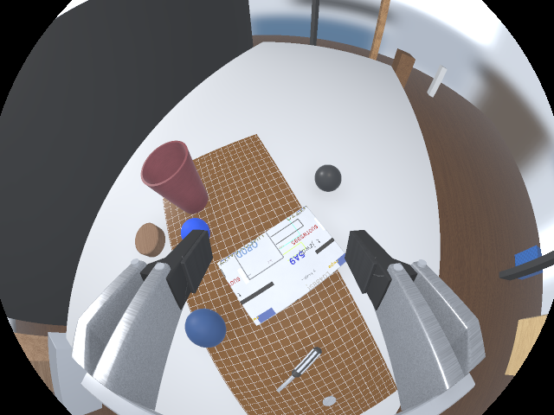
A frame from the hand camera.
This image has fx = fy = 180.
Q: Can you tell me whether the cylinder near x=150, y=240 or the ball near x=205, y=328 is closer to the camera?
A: ball
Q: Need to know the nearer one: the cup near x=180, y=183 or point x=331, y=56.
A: cup near x=180, y=183
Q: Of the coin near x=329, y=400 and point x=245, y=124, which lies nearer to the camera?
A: coin near x=329, y=400
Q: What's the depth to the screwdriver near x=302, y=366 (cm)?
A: 16.4
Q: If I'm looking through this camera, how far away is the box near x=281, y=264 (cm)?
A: 20.8
